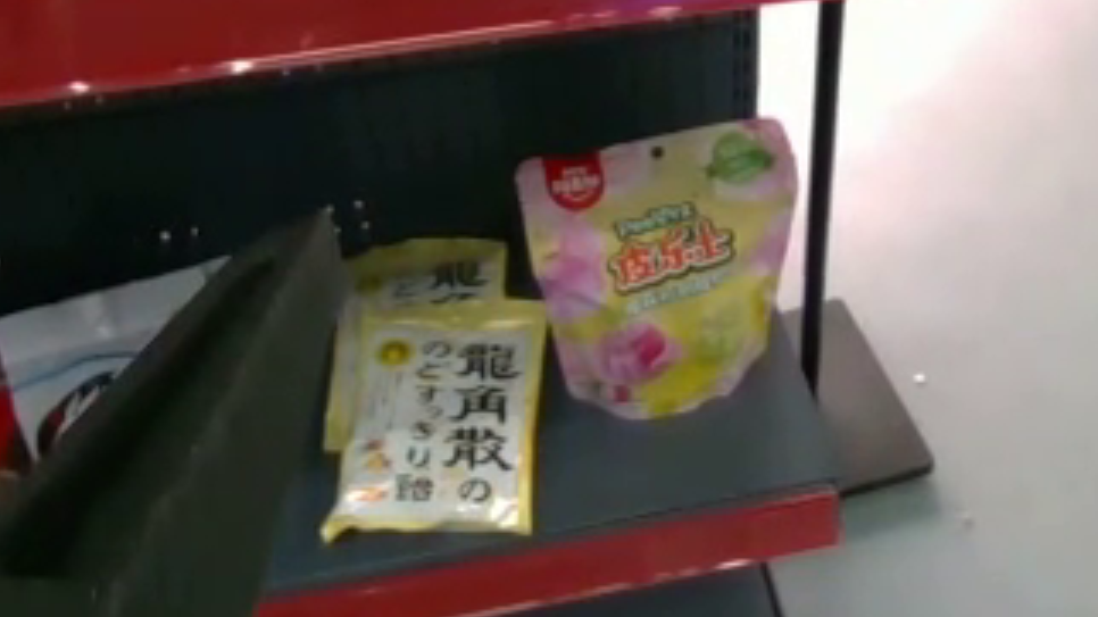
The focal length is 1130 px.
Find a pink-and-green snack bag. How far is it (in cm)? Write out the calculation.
Position in the image: (656, 216)
Edges: (548, 297), (783, 253)
Size in the image = sqrt((783 - 548)^2 + (297 - 253)^2) = 239 px
Actual size ≈ 15.6 cm
Depth = focal length * actual size / size in the image = 1130 * 15.6 / 239 = 73.8 cm
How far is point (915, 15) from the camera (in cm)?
211.7
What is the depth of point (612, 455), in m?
0.766
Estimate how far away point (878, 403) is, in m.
1.449
